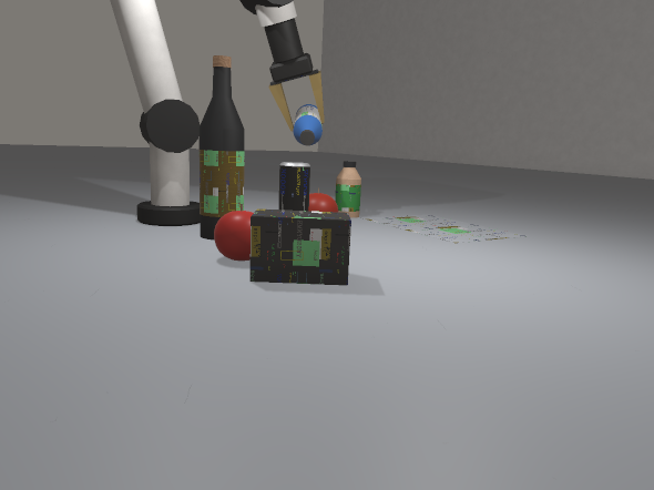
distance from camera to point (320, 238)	62.0 cm
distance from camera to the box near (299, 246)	62.1 cm
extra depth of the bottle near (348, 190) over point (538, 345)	68.9 cm
